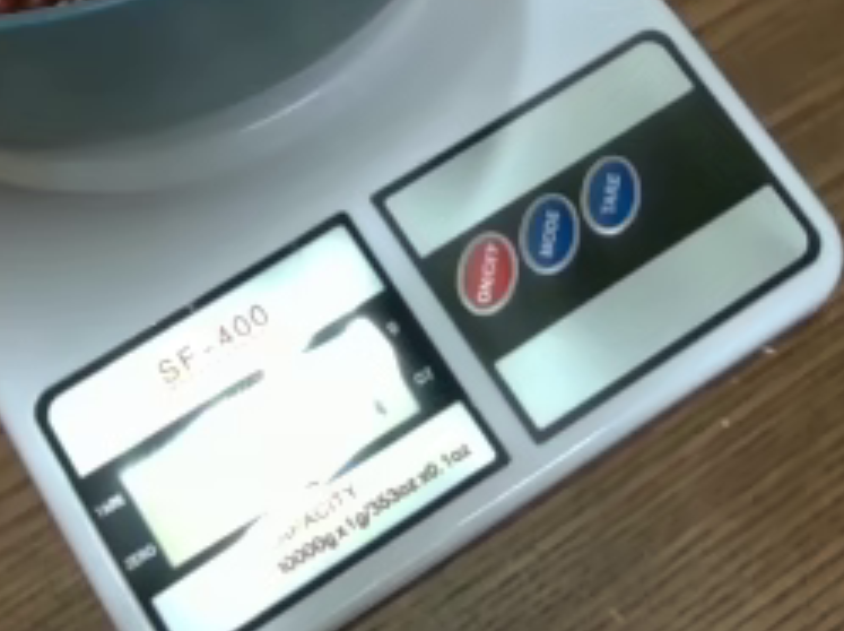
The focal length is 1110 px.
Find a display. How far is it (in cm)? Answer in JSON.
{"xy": [272, 432], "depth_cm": 19.8}
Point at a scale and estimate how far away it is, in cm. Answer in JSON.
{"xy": [330, 307], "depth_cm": 20.5}
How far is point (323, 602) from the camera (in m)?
0.190
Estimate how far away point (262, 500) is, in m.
0.195
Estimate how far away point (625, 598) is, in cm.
20.2
